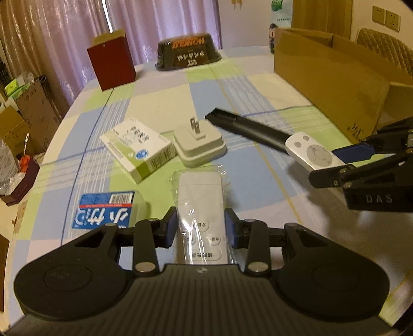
### I need the width of the white plug adapter at (x=200, y=145). Report lengths in millimetres. Answer in JSON.
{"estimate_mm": 63}

### How long would a straight line from the plastic-wrapped white remote at (x=200, y=207) to the medicine box at (x=138, y=147) be (millimetres)? Answer in JSON.
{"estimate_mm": 149}

### Compare the depth of the white plug adapter at (x=200, y=145) and the black remote at (x=248, y=128). Which is farther? Answer in JSON.
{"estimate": "black remote"}

### Pick the farther one: the plastic-wrapped white remote at (x=200, y=207) or the medicine box at (x=138, y=147). Answer in JSON.
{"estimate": "medicine box"}

